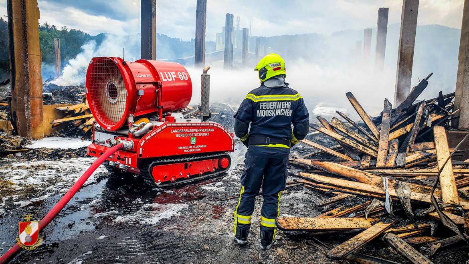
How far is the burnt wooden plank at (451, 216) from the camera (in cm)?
313.1
